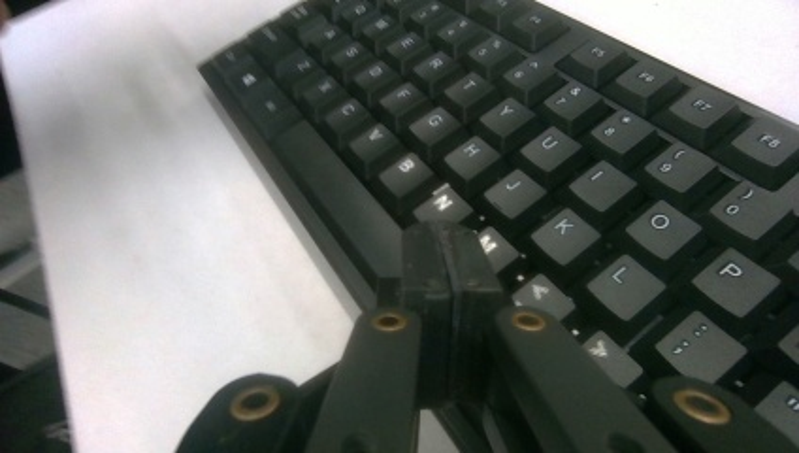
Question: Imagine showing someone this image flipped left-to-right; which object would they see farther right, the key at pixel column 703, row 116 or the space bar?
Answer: the space bar

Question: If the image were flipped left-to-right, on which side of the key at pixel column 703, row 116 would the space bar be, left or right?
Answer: right

